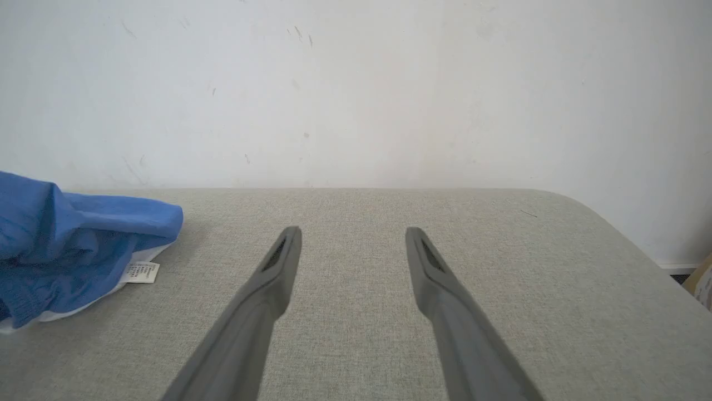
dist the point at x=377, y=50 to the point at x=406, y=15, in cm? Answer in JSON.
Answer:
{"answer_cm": 6.0}
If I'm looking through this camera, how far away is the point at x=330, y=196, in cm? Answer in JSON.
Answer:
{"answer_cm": 38.5}
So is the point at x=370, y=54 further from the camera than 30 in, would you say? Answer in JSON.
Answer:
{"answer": false}
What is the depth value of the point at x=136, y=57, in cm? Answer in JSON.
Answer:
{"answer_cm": 44.3}
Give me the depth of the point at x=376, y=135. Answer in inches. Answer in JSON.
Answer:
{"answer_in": 19.3}
